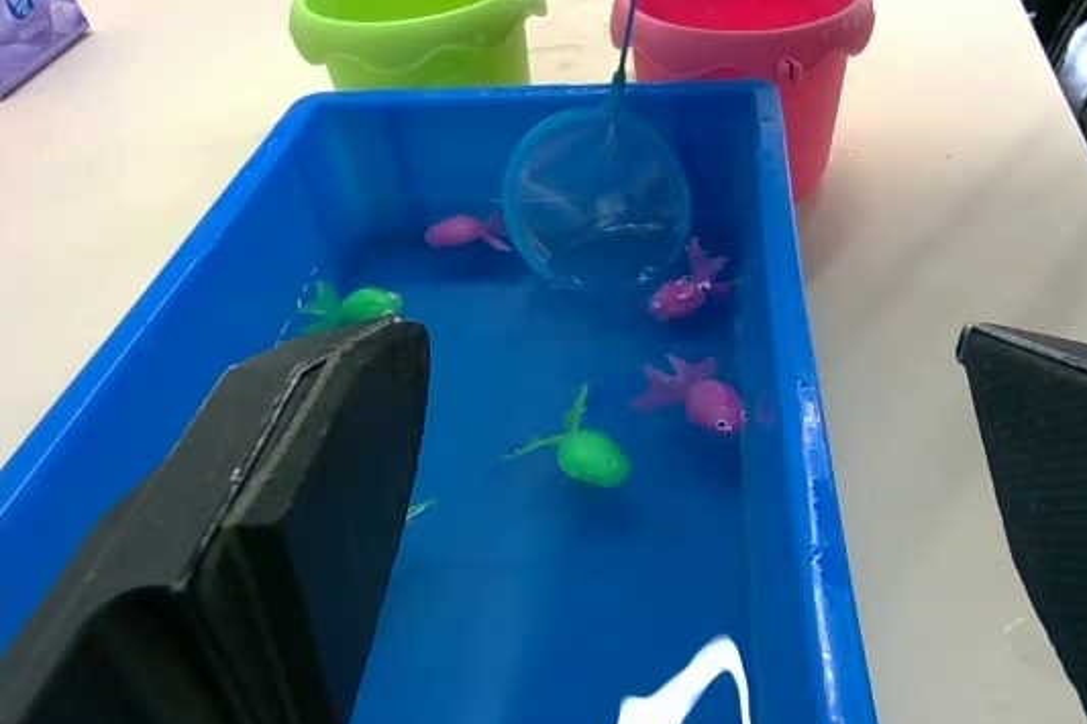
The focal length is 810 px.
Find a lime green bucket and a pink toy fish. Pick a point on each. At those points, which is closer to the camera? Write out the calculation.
Lime green bucket: at (404, 31), depth ≈ 33.1 cm
Pink toy fish: at (714, 404), depth ≈ 25.8 cm
Compare the depths: 25.8 < 33.1
Answer: pink toy fish
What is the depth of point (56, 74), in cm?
54.4
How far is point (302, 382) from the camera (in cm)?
7.0
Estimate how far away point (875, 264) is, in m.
0.34
